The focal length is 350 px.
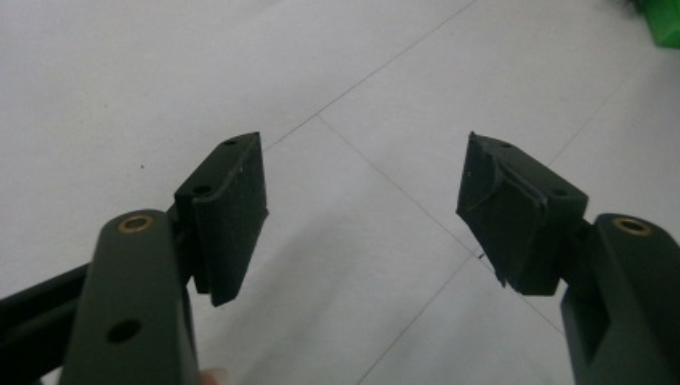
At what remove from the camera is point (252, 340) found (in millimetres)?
121

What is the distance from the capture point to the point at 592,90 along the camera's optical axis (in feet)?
0.58

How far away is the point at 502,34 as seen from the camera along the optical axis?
0.633 ft

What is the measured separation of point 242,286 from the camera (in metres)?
0.13

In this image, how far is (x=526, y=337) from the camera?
125 millimetres

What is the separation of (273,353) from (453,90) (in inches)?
5.73

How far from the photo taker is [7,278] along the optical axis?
12.7 cm

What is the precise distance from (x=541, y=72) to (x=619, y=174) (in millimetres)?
63

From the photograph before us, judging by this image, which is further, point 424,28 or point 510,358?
point 424,28

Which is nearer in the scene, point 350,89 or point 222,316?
point 222,316

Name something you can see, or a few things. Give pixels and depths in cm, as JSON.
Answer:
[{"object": "green cap", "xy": [661, 20], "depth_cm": 19.0}]

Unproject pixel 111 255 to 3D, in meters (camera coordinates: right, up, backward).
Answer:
(-0.044, -0.012, -0.066)

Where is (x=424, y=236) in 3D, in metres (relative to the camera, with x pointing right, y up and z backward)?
(0.034, -0.018, -0.141)

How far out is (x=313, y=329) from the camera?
0.405 feet

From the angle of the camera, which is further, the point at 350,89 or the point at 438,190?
the point at 350,89

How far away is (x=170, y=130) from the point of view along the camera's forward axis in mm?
159

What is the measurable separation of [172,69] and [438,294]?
0.541 feet

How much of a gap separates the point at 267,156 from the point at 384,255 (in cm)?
6.7
